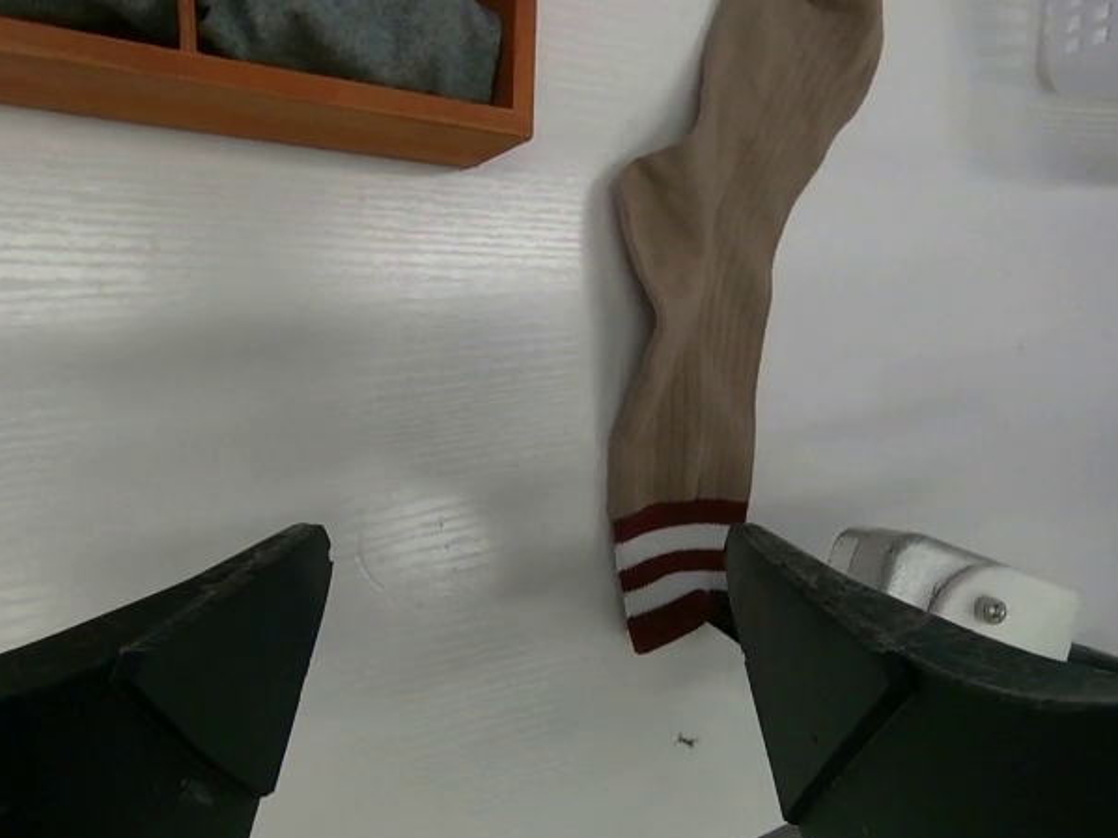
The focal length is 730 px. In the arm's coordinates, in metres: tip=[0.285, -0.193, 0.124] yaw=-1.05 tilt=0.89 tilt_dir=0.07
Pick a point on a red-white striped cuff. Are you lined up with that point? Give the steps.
Red-white striped cuff: pixel (670, 542)
Going straight down, the gripper lands at: (379, 472)
Offset right in the picture ≈ 0.121 m
Offset up in the picture ≈ -0.037 m
Picture right, in the arm's axes = (cos(yaw), sin(yaw)) = (cos(-1.05), sin(-1.05)) = (0.498, -0.867)
Picture up, in the arm's axes = (-sin(yaw), cos(yaw)) = (0.867, 0.498)
Move = offset right · picture right + offset up · picture up = 0.121 · (0.498, -0.867) + (-0.037) · (0.867, 0.498) = (0.028, -0.123) m
Target = tip + move = (0.285, -0.193) + (0.028, -0.123) = (0.313, -0.316) m
Distance to move = √(0.028² + (-0.123)²) = 0.126 m
Lined up (within 0.02 m)? 0.126 ≥ 0.02, so no
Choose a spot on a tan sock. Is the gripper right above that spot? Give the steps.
Tan sock: pixel (708, 200)
Going straight down, the gripper lands at: (379, 472)
Offset right in the picture ≈ 0.129 m
Offset up in the picture ≈ 0.101 m
Picture right, in the arm's axes = (cos(yaw), sin(yaw)) = (cos(-1.05), sin(-1.05)) = (0.498, -0.867)
Picture up, in the arm's axes = (-sin(yaw), cos(yaw)) = (0.867, 0.498)
Move = offset right · picture right + offset up · picture up = 0.129 · (0.498, -0.867) + 0.101 · (0.867, 0.498) = (0.152, -0.062) m
Target = tip + move = (0.285, -0.193) + (0.152, -0.062) = (0.437, -0.255) m
Distance to move = √(0.152² + (-0.062)²) = 0.164 m
Lined up (within 0.02 m)? 0.164 ≥ 0.02, so no
